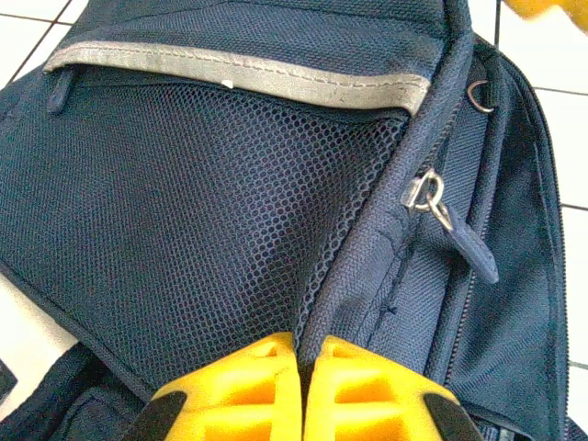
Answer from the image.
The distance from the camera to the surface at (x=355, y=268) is 0.082 meters.
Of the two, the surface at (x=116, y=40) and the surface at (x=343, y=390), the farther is the surface at (x=116, y=40).
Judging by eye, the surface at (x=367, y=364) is 0.074 meters from the camera.
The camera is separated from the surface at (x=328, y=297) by 0.080 meters.
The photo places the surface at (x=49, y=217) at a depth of 0.163 meters.
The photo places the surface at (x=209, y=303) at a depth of 0.112 meters.
